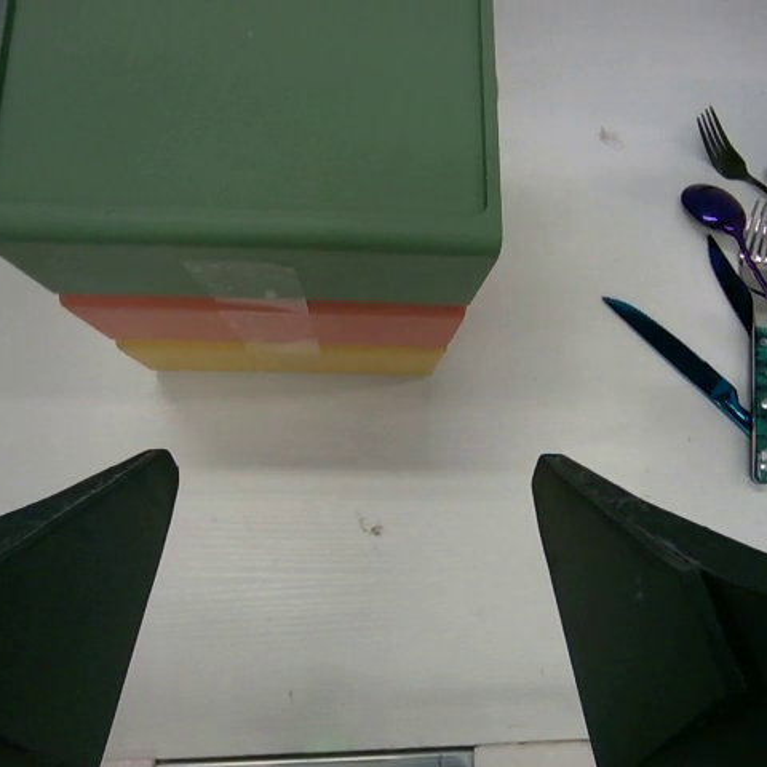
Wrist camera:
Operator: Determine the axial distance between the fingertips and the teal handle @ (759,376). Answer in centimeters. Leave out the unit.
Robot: 21.0
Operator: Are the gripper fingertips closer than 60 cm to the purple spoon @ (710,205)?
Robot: yes
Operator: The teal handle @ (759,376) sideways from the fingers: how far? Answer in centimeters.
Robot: 27.7 to the right
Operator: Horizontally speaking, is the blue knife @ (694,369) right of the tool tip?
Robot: yes
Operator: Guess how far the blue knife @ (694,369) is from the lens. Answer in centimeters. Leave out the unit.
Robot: 44.9
